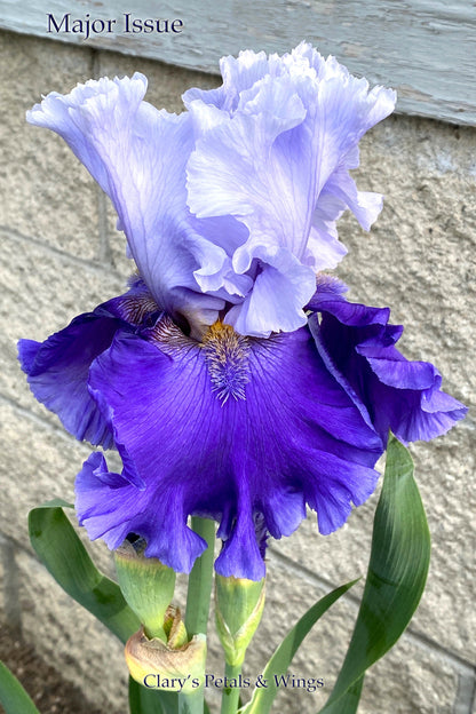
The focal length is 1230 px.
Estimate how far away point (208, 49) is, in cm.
55.6
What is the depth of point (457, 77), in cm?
48.5
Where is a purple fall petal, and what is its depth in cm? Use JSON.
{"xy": [230, 437], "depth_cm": 37.2}
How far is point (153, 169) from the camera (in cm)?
37.3
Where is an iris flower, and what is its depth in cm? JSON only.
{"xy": [230, 314], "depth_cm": 39.0}
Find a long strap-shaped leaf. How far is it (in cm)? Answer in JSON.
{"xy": [386, 577], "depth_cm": 42.7}
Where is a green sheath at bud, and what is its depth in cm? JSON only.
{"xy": [145, 586], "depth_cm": 40.9}
